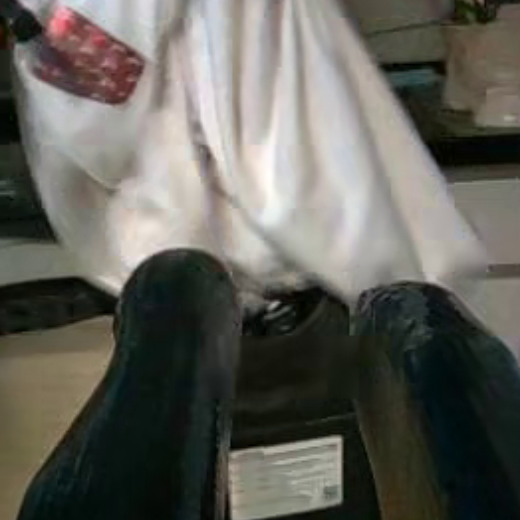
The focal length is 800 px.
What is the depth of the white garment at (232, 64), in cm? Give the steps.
Actual size ≈ 16.9 cm
Edges: (32, 176), (341, 4)
Size in the image = sqrt((341 - 32)^2 + (176 - 4)^2) = 354 px
Depth = focal length * actual size / size in the image = 800 * 16.9 / 354 = 38.2 cm
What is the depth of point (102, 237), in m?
0.404
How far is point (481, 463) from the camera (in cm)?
6.5
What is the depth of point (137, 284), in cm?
9.4
